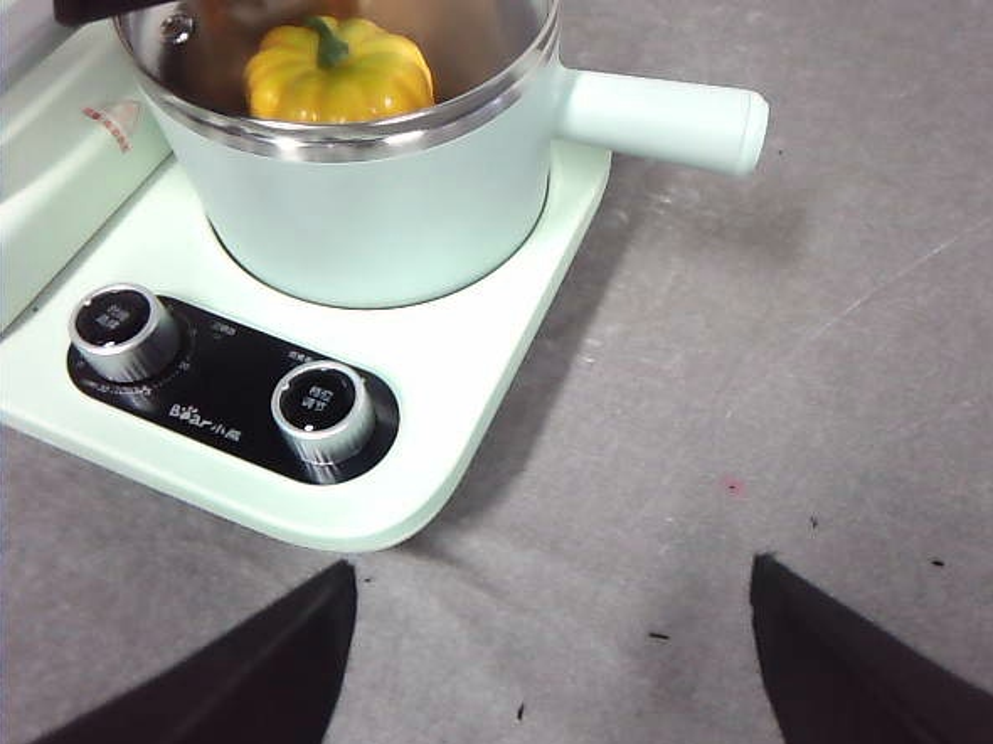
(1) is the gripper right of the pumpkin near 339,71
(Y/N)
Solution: Y
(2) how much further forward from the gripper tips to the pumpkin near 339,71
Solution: Roughly 23.5 cm
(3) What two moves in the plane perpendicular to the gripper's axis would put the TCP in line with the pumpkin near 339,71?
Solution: 8.7 cm left, then 8.5 cm up
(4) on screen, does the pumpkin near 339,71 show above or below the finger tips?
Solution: Above
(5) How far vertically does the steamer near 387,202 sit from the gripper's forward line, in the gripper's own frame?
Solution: 4.1 cm up
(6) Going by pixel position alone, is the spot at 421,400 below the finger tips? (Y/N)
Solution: N
